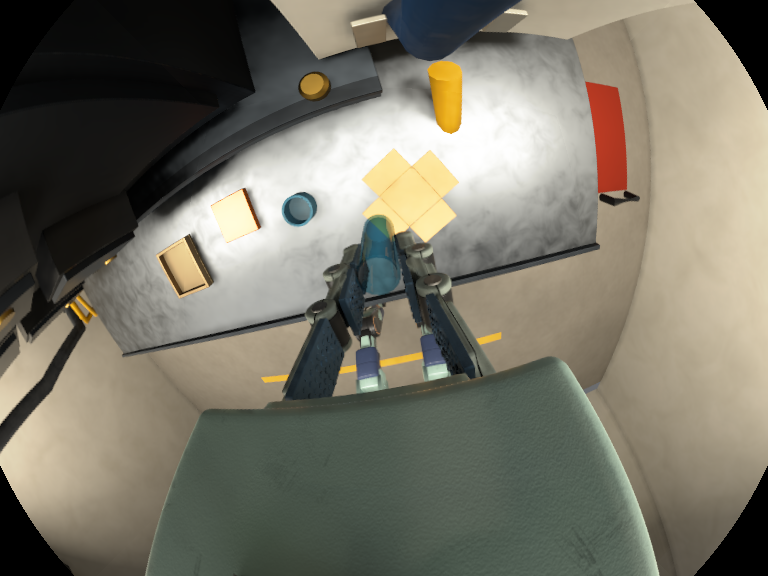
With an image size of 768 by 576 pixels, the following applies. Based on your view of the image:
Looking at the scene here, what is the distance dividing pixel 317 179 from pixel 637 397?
3.18 m

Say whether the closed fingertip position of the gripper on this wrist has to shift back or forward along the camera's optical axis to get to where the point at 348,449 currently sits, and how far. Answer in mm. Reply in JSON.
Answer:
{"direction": "back", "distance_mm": 131}

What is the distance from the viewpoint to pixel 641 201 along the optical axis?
1.14 m

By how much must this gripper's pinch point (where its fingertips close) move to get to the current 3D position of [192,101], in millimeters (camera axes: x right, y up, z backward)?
(-236, 217, -21)

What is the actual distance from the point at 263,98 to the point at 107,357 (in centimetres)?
292.2

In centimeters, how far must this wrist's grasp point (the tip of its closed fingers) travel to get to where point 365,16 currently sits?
30.3

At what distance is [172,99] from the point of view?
15.7 cm

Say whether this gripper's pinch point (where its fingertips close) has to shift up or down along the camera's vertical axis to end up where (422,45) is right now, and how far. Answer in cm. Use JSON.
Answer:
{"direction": "up", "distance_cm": 17.4}

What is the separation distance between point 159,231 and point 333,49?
638 mm

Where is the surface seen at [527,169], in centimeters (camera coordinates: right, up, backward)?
(31.2, 25.7, -45.2)

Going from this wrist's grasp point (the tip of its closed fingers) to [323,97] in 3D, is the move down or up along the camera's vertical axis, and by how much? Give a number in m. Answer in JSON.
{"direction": "up", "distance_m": 0.283}

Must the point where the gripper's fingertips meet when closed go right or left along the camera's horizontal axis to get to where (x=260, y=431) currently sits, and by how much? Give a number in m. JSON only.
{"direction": "left", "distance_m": 0.025}

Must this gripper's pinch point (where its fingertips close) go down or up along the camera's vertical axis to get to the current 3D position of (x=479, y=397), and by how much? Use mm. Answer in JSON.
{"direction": "down", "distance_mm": 35}

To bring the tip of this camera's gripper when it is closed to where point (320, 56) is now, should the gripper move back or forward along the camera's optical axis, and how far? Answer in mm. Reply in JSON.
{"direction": "forward", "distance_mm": 89}

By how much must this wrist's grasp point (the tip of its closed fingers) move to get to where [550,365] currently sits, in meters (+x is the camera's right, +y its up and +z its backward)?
(0.034, -0.030, 0.129)

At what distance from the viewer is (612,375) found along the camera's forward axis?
6.408 ft

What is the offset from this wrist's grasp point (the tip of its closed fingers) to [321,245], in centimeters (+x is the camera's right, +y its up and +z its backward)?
(-13.6, 7.8, -37.4)

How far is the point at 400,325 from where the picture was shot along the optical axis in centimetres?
165.4

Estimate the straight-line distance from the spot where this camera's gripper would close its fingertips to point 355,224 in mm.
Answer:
376

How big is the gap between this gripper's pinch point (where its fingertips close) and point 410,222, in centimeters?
37.2
